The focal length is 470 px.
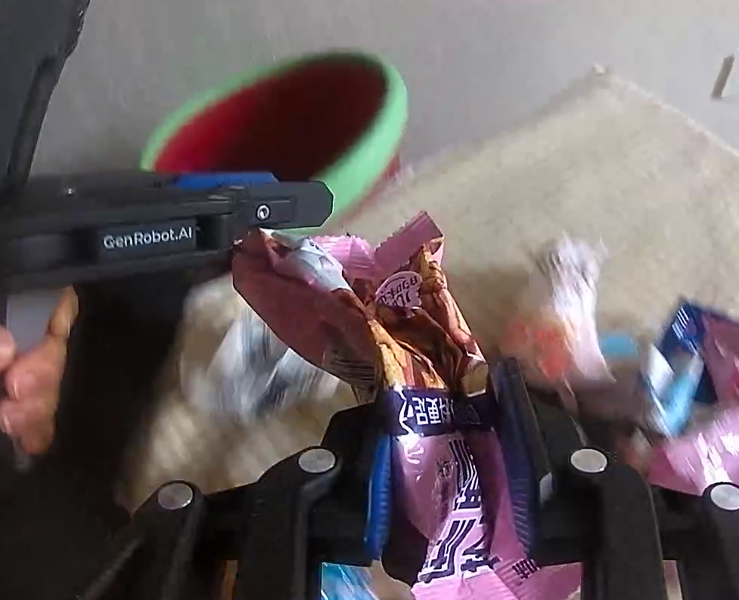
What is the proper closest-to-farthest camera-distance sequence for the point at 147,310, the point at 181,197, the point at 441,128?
the point at 181,197
the point at 147,310
the point at 441,128

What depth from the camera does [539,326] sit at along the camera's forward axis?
193mm

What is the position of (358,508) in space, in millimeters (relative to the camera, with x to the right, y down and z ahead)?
(-3, 36, 76)

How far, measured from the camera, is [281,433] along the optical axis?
247 mm

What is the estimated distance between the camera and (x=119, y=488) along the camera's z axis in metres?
0.23

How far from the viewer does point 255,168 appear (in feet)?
1.68

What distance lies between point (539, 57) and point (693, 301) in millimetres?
440

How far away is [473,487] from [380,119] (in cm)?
27.9

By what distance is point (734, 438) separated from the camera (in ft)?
0.45

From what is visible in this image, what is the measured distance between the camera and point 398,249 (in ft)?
0.43

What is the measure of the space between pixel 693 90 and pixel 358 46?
530mm

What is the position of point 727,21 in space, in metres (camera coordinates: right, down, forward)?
(0.510, -0.408, 0.437)

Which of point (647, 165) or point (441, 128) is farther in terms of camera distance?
point (441, 128)

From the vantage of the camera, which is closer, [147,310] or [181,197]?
[181,197]

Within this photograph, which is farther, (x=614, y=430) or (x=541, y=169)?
(x=541, y=169)

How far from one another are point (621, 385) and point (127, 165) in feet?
2.44

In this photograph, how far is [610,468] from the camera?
0.230 ft

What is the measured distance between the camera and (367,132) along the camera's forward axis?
314mm

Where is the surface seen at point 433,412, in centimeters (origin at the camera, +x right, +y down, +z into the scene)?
(1.4, 2.6, 10.5)

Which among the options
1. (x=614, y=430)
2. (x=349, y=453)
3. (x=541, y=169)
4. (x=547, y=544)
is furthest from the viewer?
(x=541, y=169)

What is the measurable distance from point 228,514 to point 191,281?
10.04 inches

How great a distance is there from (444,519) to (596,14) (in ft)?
2.04

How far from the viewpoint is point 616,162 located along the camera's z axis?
1.023ft
